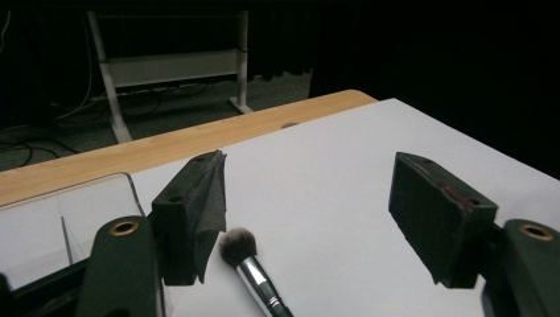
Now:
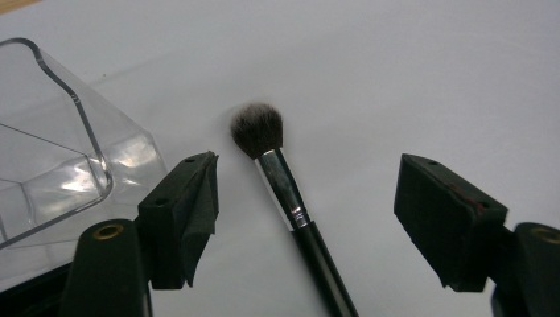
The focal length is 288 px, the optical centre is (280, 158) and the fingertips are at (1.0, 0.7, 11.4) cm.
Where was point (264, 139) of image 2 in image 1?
[243, 249]
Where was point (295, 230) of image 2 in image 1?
[273, 316]
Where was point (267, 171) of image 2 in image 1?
[246, 272]
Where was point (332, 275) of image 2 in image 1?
out of view
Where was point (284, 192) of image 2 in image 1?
[261, 285]
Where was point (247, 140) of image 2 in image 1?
[231, 252]
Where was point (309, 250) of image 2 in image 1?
out of view
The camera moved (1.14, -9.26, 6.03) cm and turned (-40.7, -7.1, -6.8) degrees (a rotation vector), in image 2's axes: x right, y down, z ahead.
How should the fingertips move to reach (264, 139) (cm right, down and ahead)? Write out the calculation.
Same point in image 1: (243, 249)
Lens distortion: small
With the camera's turn undone = (243, 249) rotated by (40.7, 7.1, 6.8) degrees = (282, 32)
Parallax in y = 32 − 139 = -107 px
Pixels from centre = 32 − 158 = -126 px
Depth = (focal length × move down − pixels from centre × move ahead) / parallax = (288 × (-9.26) − (-126) × 6.03) / (-107) = (-2666.88 − (-759.78)) / (-107) = -1907.1 / (-107) = 17.8 cm
Right of the camera = (x − centre x) × depth / focal length = (264 − 280) × 17.8 / 288 = -1.0 cm
Down from the camera = (y − centre y) × depth / focal length = (139 − 158) × 17.8 / 288 = -1.2 cm
From the fingertips = (right, down, depth) − fingertips = (-1.0, -1.2, 17.8) − (1.0, 0.7, 11.4) = (-2.0, -1.9, 6.4) cm
Between the fingers? no
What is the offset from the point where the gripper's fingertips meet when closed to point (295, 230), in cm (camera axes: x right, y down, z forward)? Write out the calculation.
Same point in image 1: (273, 316)
Lens distortion: small
With the camera's turn undone = (273, 316) rotated by (40.7, 7.1, 6.8) degrees = (304, 98)
Parallax in y = 98 − 230 = -132 px
Pixels from centre = 98 − 158 = -60 px
Depth = (focal length × move down − pixels from centre × move ahead) / parallax = (288 × (-9.26) − (-60) × 6.03) / (-132) = (-2666.88 − (-361.8)) / (-132) = -2305.08 / (-132) = 17.5 cm
Right of the camera = (x − centre x) × depth / focal length = (295 − 280) × 17.5 / 288 = 0.9 cm
Down from the camera = (y − centre y) × depth / focal length = (230 − 158) × 17.5 / 288 = 4.4 cm
From the fingertips = (right, down, depth) − fingertips = (0.9, 4.4, 17.5) − (1.0, 0.7, 11.4) = (-0.1, 3.7, 6.1) cm
Between the fingers? no
